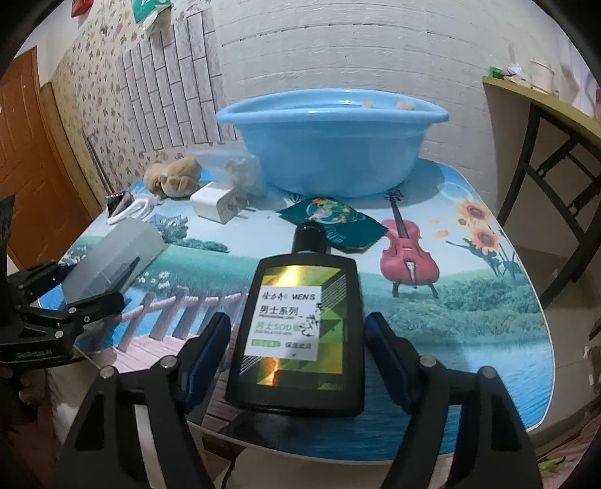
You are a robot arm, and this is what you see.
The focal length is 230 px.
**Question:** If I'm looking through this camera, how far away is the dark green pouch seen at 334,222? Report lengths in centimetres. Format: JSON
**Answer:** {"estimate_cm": 18.1}

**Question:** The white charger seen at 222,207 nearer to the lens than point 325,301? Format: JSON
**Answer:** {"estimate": false}

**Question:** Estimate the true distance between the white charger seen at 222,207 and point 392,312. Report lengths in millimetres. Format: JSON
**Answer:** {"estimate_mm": 166}

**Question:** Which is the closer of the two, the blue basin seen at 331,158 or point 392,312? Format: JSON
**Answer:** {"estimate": "point 392,312"}

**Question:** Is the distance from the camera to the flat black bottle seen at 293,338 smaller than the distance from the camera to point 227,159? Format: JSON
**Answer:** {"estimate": true}

